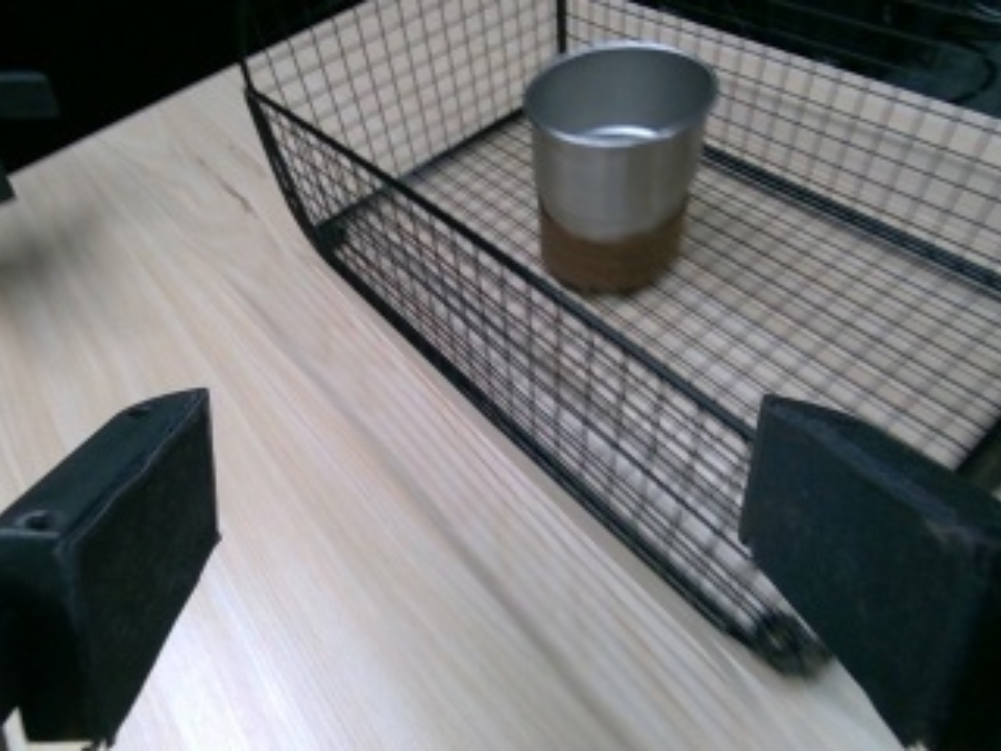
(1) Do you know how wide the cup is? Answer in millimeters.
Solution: approximately 66 millimetres
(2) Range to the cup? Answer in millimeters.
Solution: approximately 320 millimetres
